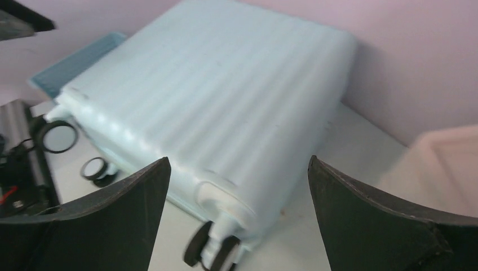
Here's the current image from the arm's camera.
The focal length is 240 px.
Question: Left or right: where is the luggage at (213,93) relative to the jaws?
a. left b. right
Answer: a

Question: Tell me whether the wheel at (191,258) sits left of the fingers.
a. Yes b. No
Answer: a

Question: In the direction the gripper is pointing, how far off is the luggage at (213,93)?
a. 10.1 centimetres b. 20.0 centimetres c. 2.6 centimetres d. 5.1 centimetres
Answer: b

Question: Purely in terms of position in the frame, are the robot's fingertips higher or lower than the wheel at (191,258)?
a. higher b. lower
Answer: a

